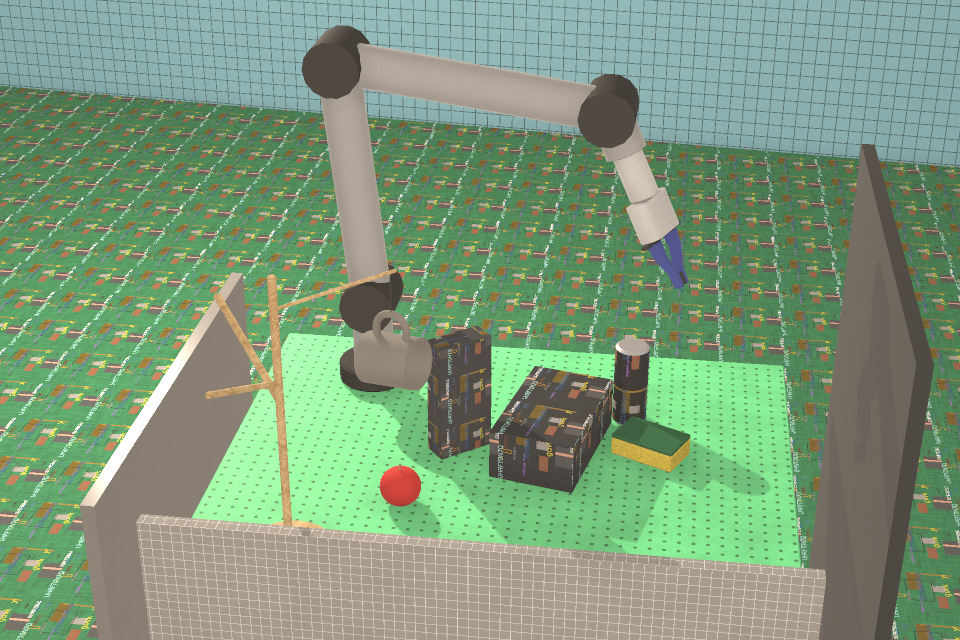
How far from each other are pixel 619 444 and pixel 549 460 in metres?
0.145

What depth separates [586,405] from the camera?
229.6 centimetres

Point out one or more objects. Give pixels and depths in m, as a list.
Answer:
- box (459, 392): 2.271 m
- mug (393, 356): 1.921 m

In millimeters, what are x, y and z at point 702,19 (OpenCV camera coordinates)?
(740, -1000, 5062)

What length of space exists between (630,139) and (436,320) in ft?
6.038

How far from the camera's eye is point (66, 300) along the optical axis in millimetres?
4178

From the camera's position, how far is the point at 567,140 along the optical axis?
5.298 m

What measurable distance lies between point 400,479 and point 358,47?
25.45 inches

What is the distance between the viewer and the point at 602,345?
3.953 m

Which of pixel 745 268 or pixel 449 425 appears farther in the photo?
pixel 745 268

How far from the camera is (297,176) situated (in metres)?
4.993

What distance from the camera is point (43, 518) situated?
10.661 ft

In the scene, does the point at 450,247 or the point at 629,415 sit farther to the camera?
the point at 450,247

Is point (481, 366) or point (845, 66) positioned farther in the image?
point (845, 66)

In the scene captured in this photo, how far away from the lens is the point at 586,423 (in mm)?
2249

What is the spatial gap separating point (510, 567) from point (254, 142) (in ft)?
11.725

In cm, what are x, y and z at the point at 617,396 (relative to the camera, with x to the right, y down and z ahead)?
(21.5, 12.0, 237.7)

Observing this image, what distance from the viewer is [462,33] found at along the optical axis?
5280 mm
